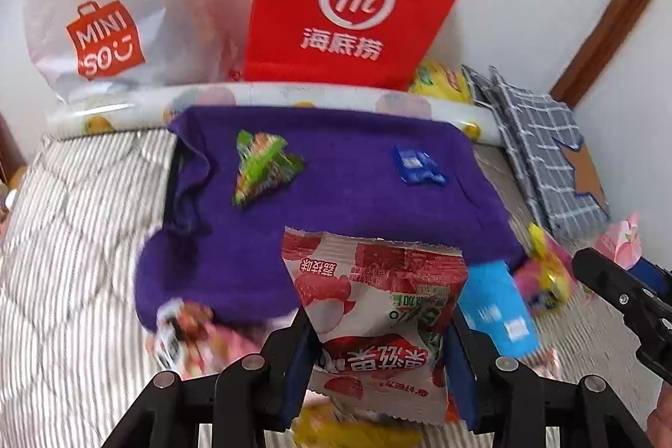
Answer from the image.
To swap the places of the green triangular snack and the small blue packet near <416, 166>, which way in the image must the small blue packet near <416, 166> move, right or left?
Left.
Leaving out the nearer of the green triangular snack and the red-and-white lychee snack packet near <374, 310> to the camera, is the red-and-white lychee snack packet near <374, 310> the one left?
No.
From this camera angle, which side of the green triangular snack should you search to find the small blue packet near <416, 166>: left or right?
Right.
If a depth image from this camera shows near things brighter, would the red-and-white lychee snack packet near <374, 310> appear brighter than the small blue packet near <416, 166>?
Yes.
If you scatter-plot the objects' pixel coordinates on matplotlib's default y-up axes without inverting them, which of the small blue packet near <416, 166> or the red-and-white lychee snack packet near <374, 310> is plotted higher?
The red-and-white lychee snack packet.
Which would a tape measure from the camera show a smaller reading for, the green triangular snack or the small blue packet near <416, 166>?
The green triangular snack.
